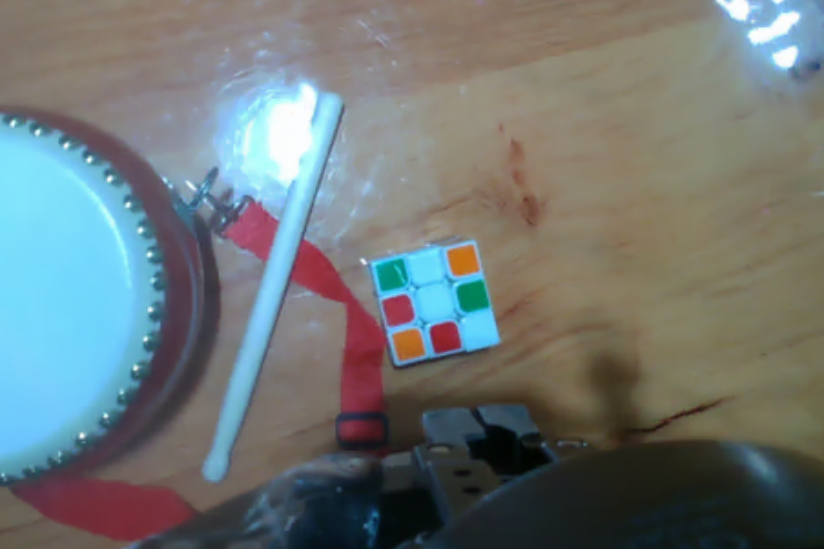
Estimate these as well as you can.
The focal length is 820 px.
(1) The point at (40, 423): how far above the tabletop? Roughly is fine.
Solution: 4 inches
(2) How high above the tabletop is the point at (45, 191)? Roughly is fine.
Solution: 4 inches
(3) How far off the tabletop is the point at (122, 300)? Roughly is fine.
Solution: 4 inches
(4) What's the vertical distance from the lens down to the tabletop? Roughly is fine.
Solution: 19 inches
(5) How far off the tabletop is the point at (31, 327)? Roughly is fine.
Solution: 4 inches
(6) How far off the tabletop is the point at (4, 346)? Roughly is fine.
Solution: 4 inches
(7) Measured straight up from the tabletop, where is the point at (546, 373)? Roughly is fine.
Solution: 0 inches
